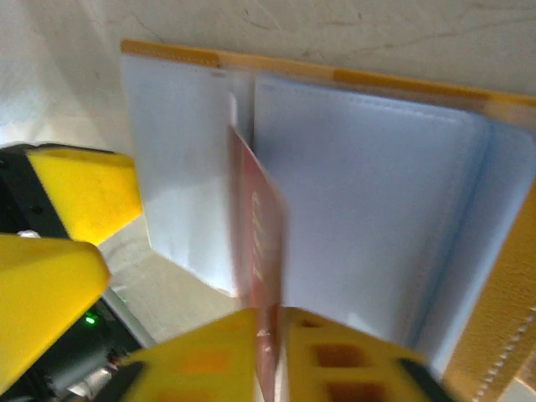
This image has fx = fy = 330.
aim check on the red VIP card at (257, 209), tolerance 0.017 m
Return JSON.
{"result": false}
gripper pushed 0.03 m where it points... still short of the red VIP card at (257, 209)? Return JSON.
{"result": false}
